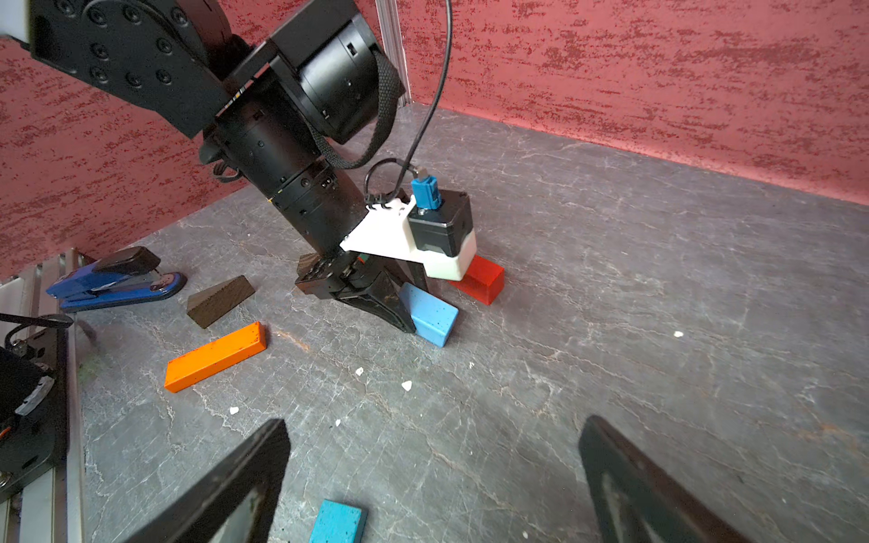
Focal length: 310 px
Input: tcp to the red block seen at column 481, row 283 along the approach axis, how far
Answer in mm. No need to be exact. Spell it out.
Output: one hundred ninety-nine millimetres
Input: Distance from the end of the fingers to the light blue block seen at column 432, row 313, please. Answer in mm. No need to be exact. Spell it out.
Output: one hundred eighty-three millimetres
Input: Is the gripper currently to the right of the orange bar, so that it must move left?
Output: yep
Input: Along the direction of approach, how far does the orange bar lie ahead of the tips in mm? No need to be exact. Spell it out.
Output: one hundred sixty-five millimetres
Input: Is the pointing axis of your fingers within 40 millimetres of the red block seen at column 481, row 283?
Output: nope
